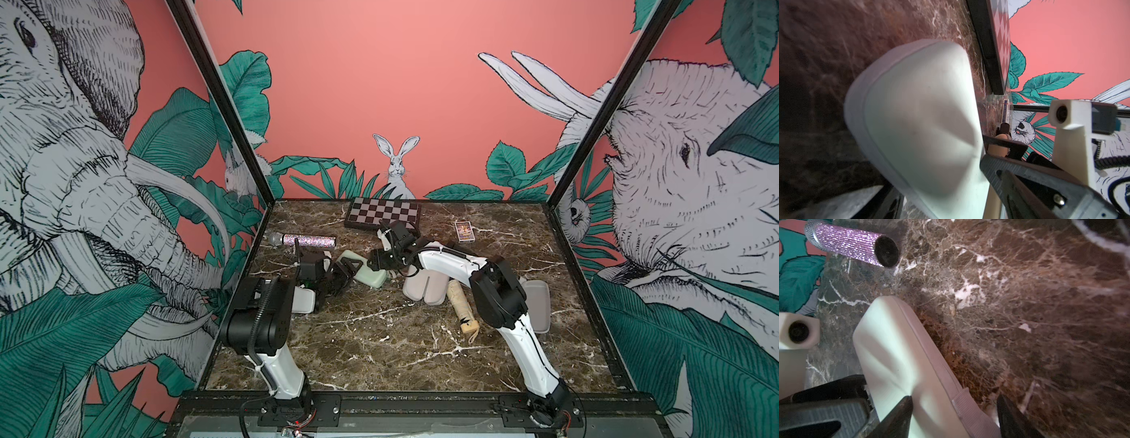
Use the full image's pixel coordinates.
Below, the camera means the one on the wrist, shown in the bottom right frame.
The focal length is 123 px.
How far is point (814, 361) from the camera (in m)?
0.29
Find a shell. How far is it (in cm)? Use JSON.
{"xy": [893, 351], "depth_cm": 10.8}
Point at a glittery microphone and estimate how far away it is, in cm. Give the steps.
Pixel: (851, 245)
Opposite edges: (849, 257), (855, 229)
Size in pixels = √((855 - 849)² + (257 - 229)²) = 29 px
Real size ≈ 4.4 cm
Distance from the camera = focal length × real size / size in pixels = 123 × 4.4 / 29 = 18.7 cm
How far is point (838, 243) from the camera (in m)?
0.20
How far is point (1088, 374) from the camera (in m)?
0.09
